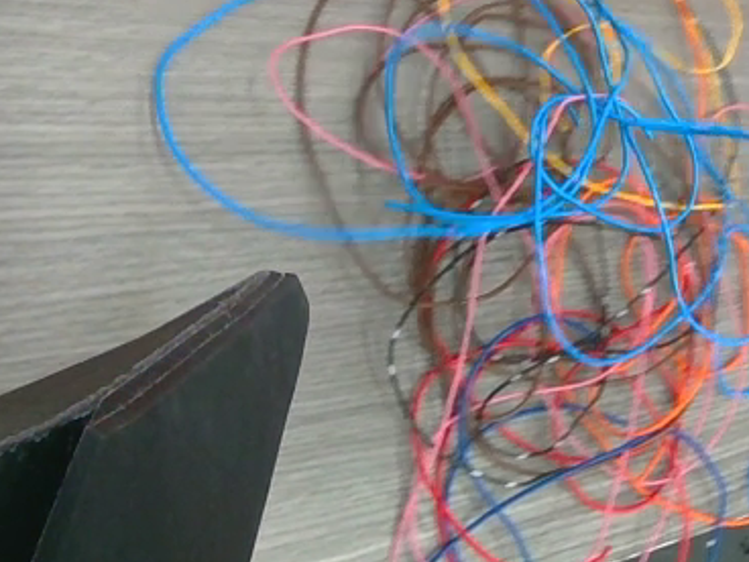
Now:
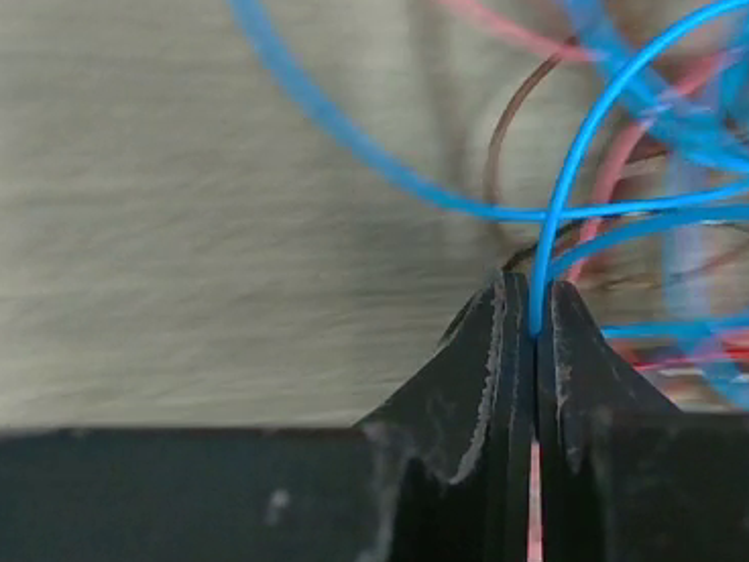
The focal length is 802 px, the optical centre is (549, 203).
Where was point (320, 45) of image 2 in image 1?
[260, 195]
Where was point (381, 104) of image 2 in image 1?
[297, 223]
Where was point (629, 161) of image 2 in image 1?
[439, 239]
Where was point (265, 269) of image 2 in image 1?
hidden
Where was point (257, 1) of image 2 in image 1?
[224, 175]
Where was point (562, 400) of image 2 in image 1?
on the gripper
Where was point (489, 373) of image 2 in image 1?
on the gripper
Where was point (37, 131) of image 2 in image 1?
[112, 255]
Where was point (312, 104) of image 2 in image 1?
[259, 227]
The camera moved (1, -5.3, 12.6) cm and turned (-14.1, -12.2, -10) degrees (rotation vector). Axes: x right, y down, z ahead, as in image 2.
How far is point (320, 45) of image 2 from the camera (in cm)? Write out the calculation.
Match in image 1: (260, 195)
Lens distortion: small
Corrected for the turn = (260, 195) rotated by (14.1, 12.2, 10) degrees = (457, -37)
Disparity in x = 457 - 320 = 137 px
Pixels from centre = 457 - 549 = -92 px
Depth = (focal length * move right - pixels from centre * move ahead) / disparity = (802 * 1 - (-92) * 12.6) / 137 = (802 - (-1159.2)) / 137 = 1961.2 / 137 = 14.3 cm
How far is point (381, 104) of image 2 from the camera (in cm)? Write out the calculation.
Match in image 1: (297, 223)
Lens distortion: small
Corrected for the turn = (297, 223) rotated by (14.1, 12.2, 10) degrees = (488, -3)
Disparity in x = 488 - 381 = 107 px
Pixels from centre = 488 - 549 = -61 px
Depth = (focal length * move right - pixels from centre * move ahead) / disparity = (802 * 1 - (-61) * 12.6) / 107 = (802 - (-768.6)) / 107 = 1570.6 / 107 = 14.7 cm
